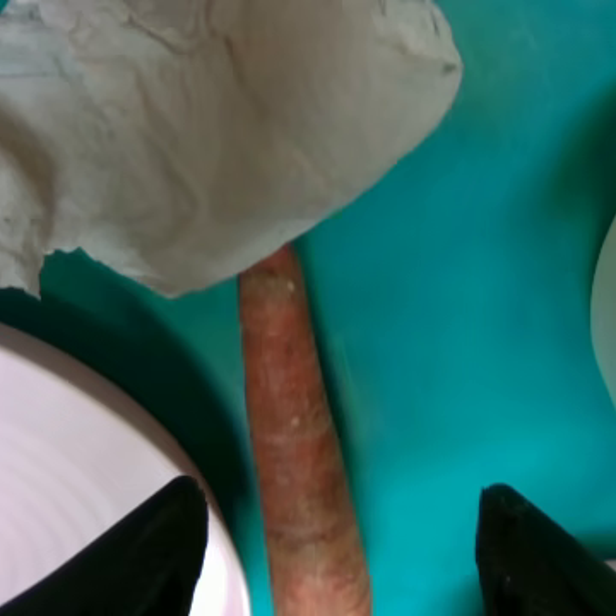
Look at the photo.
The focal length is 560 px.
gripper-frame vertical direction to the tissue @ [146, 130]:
up
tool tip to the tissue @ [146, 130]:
73 mm
